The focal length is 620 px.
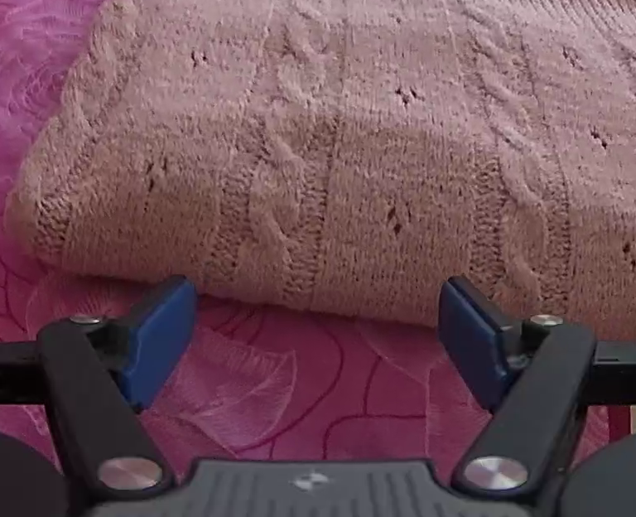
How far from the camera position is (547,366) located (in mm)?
88

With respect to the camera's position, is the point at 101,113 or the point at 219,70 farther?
the point at 219,70

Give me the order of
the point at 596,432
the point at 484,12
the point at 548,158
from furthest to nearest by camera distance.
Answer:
1. the point at 484,12
2. the point at 548,158
3. the point at 596,432

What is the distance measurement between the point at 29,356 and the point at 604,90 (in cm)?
21.9

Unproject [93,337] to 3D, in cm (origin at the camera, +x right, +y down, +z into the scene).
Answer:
(-3.8, 1.4, 10.0)

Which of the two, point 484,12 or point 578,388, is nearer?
point 578,388

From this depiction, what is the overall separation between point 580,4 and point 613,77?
67 millimetres

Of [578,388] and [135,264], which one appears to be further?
[135,264]

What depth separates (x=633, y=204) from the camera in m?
0.186

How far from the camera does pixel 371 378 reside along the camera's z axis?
18.1 centimetres

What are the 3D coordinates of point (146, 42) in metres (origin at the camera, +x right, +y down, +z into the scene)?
(-0.061, -0.075, 0.204)

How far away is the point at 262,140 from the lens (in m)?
0.189

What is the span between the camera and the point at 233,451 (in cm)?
16.6

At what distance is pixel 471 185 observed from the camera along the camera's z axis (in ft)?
0.611

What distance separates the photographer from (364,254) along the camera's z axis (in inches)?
7.06

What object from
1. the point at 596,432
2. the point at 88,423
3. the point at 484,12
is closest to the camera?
the point at 88,423

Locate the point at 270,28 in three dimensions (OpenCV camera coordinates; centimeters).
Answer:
(-1.8, -8.7, 22.4)

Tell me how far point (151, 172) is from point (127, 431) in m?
0.116

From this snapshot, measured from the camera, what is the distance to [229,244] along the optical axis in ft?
0.583

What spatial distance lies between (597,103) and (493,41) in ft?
0.162

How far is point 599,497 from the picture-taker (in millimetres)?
58

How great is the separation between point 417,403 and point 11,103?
0.604ft

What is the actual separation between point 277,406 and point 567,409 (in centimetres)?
10.9
